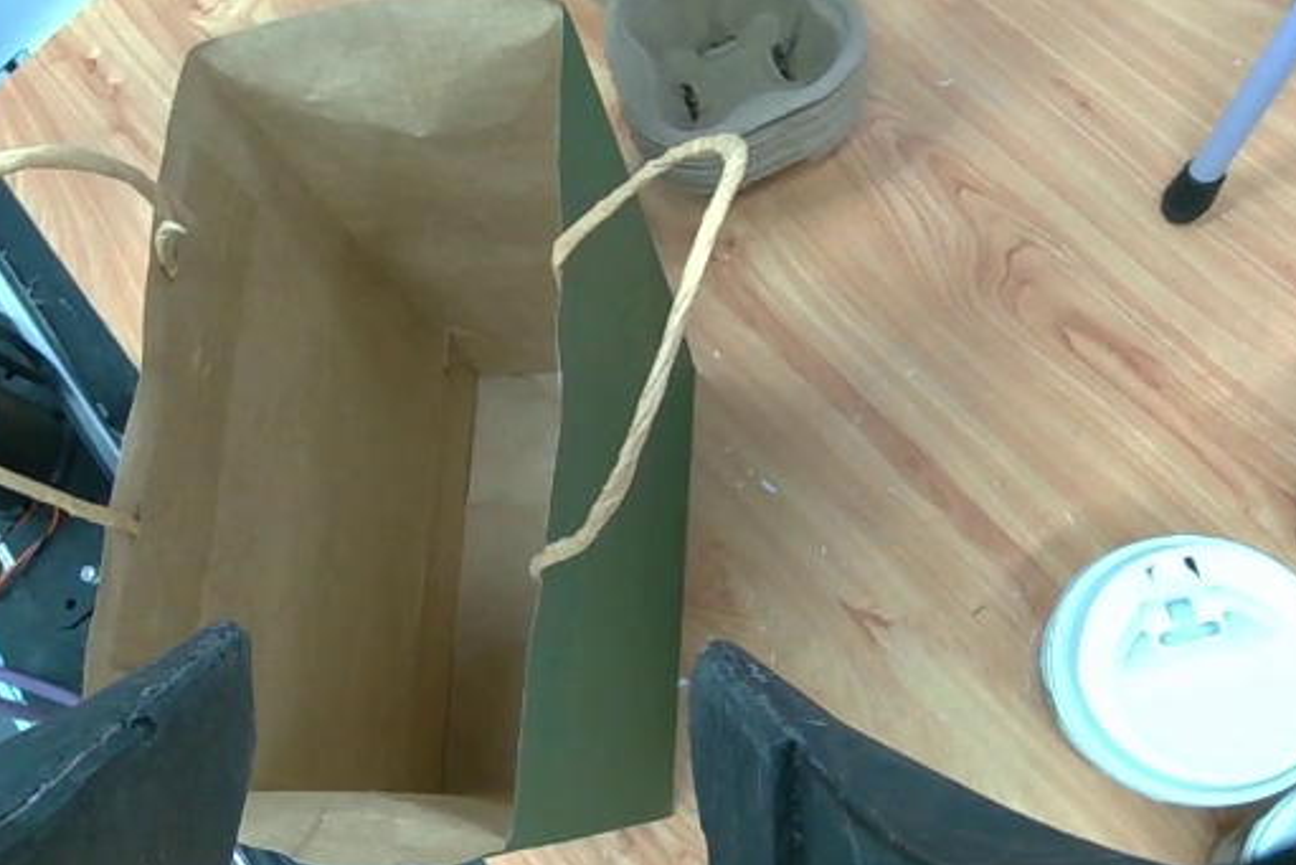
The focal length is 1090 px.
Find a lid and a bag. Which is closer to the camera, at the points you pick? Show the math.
Lid: at (1198, 658), depth ≈ 35.7 cm
Bag: at (414, 399), depth ≈ 47.9 cm
Depths: 35.7 < 47.9
Closer: lid
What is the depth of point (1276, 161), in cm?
48.1
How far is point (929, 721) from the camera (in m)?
0.47
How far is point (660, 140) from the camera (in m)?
0.48
